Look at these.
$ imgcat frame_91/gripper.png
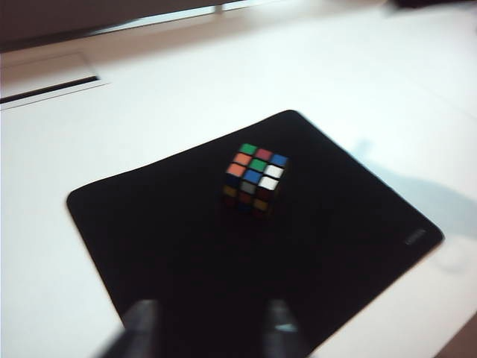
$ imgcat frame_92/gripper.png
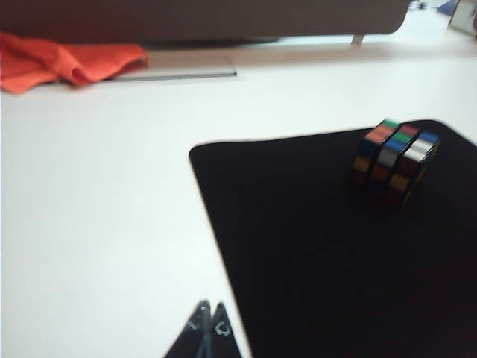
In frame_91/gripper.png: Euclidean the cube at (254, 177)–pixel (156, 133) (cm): 18.9
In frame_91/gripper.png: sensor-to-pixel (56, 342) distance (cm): 29.6
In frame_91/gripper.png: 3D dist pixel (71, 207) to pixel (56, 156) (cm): 8.8
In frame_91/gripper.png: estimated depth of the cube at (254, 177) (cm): 36.7
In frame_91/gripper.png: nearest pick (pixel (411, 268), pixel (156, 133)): pixel (411, 268)
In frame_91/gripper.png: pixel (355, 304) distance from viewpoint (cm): 34.6
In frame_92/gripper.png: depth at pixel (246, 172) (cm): 36.2
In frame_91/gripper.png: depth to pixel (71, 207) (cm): 38.4
